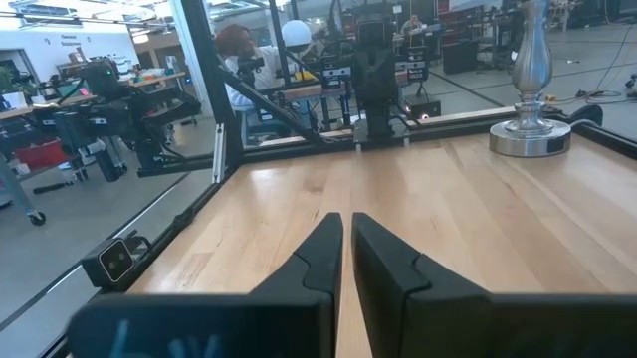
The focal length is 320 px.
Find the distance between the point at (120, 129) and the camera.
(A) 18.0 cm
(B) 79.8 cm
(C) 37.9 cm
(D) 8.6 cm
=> B
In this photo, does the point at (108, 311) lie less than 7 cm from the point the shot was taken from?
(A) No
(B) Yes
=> B
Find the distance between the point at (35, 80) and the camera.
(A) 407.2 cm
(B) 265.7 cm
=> A
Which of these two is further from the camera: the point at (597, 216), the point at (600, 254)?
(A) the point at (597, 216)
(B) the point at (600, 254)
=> A
